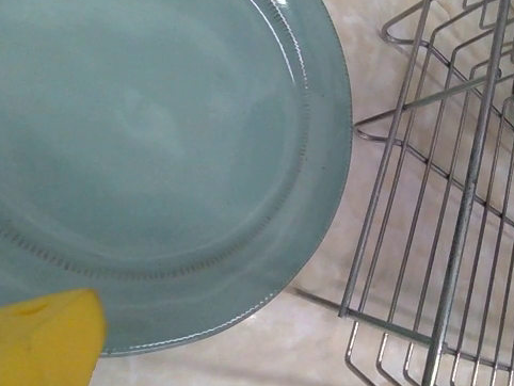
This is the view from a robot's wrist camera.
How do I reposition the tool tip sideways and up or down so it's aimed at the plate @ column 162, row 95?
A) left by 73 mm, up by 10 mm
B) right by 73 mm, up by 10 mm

A) left by 73 mm, up by 10 mm

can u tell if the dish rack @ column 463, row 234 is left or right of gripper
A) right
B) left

A) right

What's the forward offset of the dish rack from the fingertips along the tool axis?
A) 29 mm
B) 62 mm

B) 62 mm

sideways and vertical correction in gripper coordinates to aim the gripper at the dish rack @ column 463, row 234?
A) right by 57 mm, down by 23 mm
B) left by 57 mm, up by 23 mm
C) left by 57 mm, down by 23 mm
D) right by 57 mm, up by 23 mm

A) right by 57 mm, down by 23 mm

